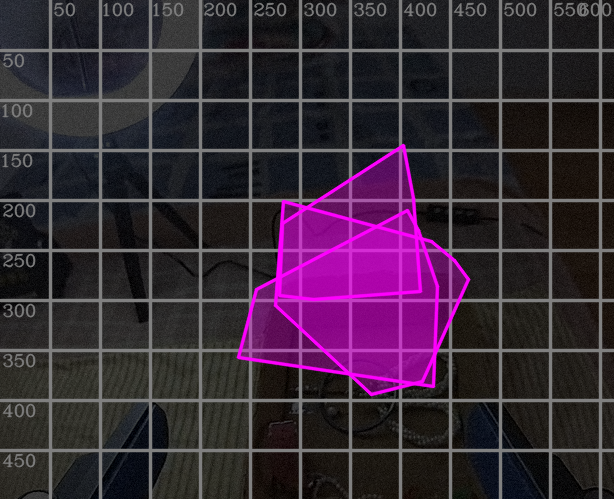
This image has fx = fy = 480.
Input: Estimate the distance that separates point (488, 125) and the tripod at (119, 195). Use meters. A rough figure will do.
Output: 1.35 meters
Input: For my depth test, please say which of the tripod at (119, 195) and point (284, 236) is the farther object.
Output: point (284, 236)
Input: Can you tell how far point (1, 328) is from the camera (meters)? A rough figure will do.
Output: 0.53 meters
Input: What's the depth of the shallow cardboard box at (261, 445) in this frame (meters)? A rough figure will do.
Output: 0.33 meters
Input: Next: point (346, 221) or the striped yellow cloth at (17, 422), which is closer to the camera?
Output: the striped yellow cloth at (17, 422)
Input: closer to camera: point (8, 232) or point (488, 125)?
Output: point (8, 232)
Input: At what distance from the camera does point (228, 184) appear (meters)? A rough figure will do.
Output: 0.75 meters
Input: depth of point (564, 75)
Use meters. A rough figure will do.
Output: 1.58 meters
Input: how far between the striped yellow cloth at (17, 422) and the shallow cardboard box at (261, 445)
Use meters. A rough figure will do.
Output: 0.29 meters
